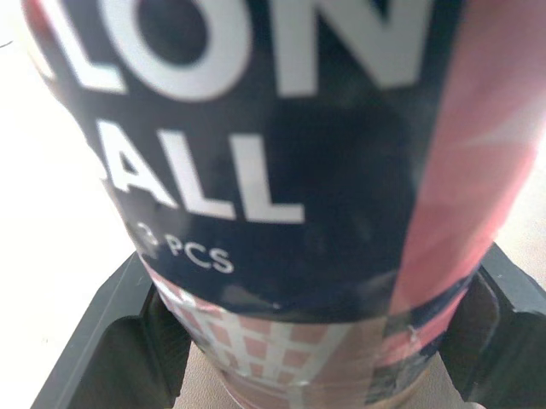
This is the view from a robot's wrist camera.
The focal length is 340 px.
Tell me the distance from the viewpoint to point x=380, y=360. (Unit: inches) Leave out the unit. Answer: 2.2
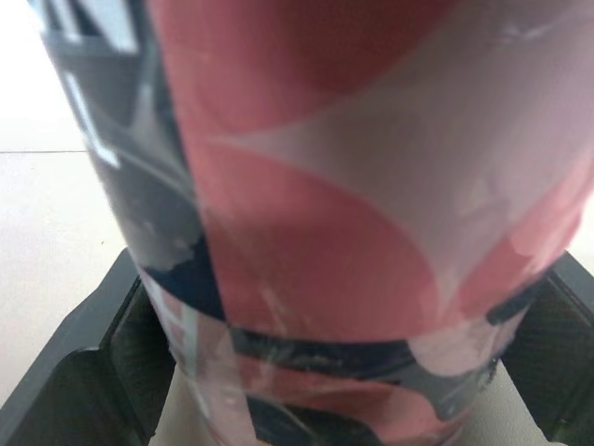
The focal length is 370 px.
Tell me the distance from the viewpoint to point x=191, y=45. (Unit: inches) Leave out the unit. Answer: 1.4
